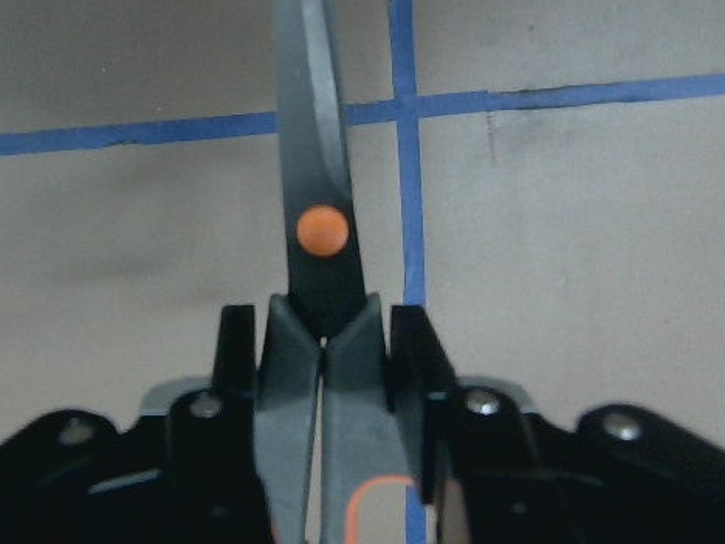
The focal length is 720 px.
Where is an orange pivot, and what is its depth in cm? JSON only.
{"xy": [321, 233], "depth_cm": 14.3}
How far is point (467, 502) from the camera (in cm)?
8.8
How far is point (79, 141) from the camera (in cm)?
30.7
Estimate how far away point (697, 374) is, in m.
0.343
